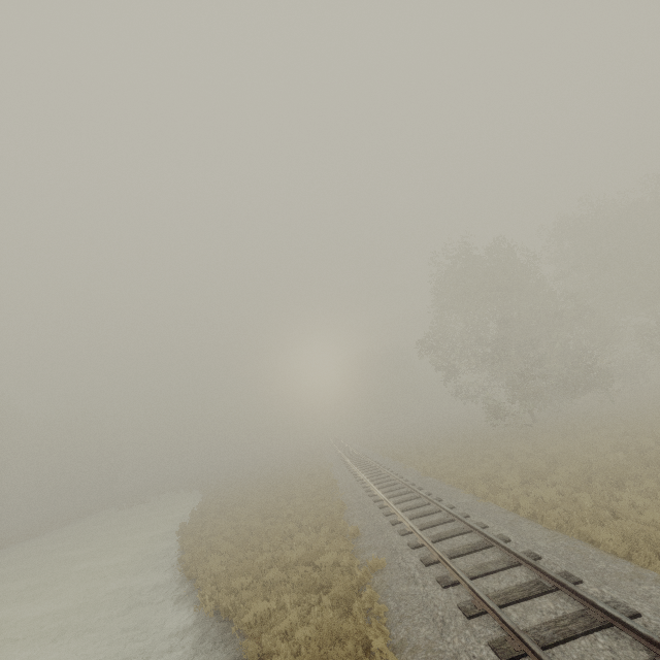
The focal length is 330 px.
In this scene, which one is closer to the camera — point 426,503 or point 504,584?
point 504,584

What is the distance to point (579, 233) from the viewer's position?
31.6 meters

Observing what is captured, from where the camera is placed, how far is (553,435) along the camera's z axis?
2242 cm

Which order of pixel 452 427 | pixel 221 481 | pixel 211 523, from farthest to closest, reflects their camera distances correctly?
pixel 221 481 → pixel 452 427 → pixel 211 523

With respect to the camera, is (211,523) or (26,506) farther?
(26,506)

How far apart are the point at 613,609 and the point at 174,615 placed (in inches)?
490

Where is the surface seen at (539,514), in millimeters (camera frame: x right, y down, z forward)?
(6787, 5953, 10672)

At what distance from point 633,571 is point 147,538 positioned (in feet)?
90.9

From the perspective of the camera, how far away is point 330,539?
13023 mm

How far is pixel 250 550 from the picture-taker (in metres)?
14.2

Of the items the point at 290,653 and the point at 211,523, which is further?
the point at 211,523

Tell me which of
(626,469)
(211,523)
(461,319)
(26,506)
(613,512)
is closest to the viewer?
(613,512)

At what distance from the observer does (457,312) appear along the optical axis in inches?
1278

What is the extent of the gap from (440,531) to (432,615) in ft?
13.3

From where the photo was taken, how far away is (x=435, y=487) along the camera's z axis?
650 inches

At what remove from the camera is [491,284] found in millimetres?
28234

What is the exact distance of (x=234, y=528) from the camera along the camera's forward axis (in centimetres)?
1777
